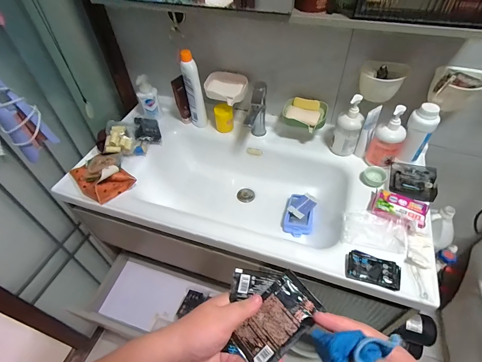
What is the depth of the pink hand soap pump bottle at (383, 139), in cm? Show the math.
Edge pixels: (402, 104), (375, 166)
True size ~ 17.7 cm
Size in pixels = sqrt((402 - 375)**2 + (166 - 104)**2) = 68 px
Focal length ~ 280 px
Depth = focal length * true size / size in pixels = 280 * 17.7 / 68 = 72.9 cm
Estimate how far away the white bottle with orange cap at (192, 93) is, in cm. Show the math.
Edge pixels: (184, 48), (201, 127)
True size ~ 26.5 cm
Size in pixels = sqrt((201 - 184)**2 + (127 - 48)**2) = 81 px
Depth = focal length * true size / size in pixels = 280 * 26.5 / 81 = 91.6 cm
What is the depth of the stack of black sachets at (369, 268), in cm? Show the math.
Edge pixels: (345, 262), (400, 277)
True size ~ 12.6 cm
Size in pixels = sqrt((400 - 345)**2 + (277 - 262)**2) = 57 px
Depth = focal length * true size / size in pixels = 280 * 12.6 / 57 = 61.9 cm
